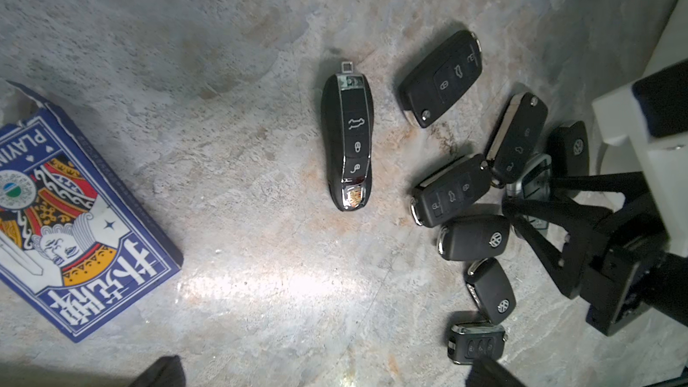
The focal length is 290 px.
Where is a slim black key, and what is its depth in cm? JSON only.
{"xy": [348, 141], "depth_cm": 16.9}
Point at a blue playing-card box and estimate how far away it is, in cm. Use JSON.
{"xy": [41, 217], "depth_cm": 12.6}
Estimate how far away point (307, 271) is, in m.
0.200
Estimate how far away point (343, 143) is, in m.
0.169
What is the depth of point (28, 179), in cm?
12.2
